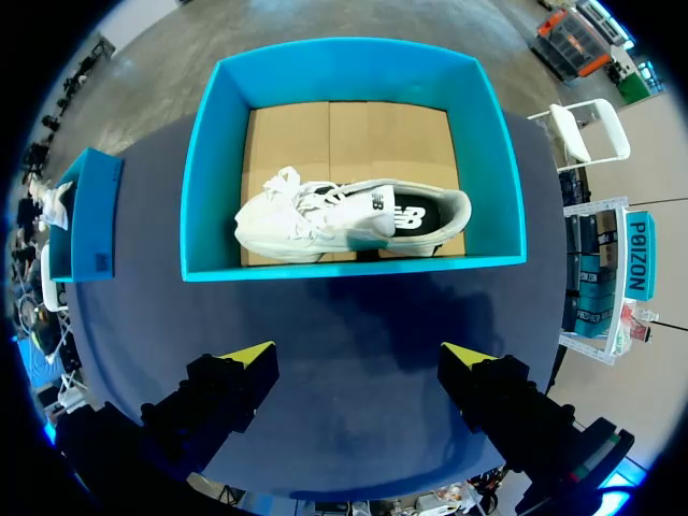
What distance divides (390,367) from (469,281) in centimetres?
19.2

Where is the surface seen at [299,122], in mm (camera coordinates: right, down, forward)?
(-99, -235, 311)

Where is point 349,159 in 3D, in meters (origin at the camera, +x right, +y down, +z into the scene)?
(-0.014, -0.161, 0.322)

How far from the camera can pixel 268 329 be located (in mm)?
326

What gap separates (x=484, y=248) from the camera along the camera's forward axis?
28.4 centimetres

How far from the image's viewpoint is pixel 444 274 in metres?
0.341

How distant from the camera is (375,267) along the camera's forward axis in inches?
7.57

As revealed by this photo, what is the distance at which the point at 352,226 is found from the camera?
22.7cm

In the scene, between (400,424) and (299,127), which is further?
(400,424)

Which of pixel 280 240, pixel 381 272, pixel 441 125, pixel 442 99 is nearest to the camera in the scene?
pixel 381 272

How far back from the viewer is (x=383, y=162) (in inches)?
12.80

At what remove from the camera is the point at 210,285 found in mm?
317

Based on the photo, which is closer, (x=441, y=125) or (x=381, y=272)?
(x=381, y=272)

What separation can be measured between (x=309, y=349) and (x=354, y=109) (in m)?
0.402

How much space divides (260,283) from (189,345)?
0.209 meters

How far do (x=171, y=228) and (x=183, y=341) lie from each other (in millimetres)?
213

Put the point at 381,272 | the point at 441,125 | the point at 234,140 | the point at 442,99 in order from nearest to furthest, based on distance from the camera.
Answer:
the point at 381,272 < the point at 234,140 < the point at 442,99 < the point at 441,125

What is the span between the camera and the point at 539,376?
37.1cm

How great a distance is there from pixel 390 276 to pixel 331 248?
12.1 centimetres

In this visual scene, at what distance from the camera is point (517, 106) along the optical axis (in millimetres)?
345

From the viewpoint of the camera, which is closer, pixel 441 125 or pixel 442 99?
pixel 442 99

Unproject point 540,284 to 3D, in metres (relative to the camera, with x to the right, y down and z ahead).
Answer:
(0.375, 0.041, 0.358)

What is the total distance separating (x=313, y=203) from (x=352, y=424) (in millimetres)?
377
